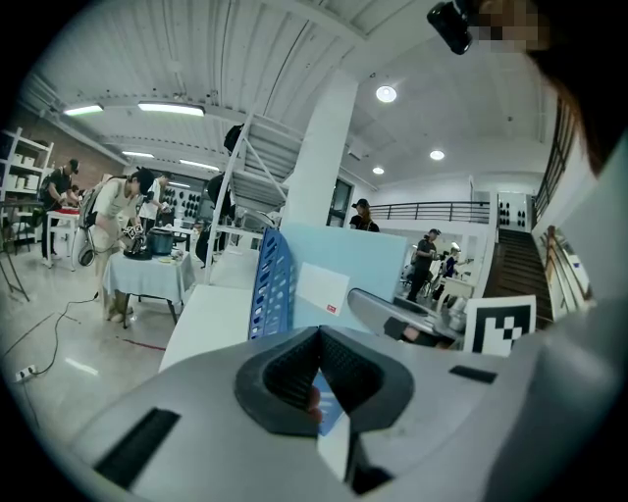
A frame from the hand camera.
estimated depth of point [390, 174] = 6.47m
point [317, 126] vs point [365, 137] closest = Point [317, 126]
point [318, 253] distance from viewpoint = 0.22m
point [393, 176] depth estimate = 6.48m
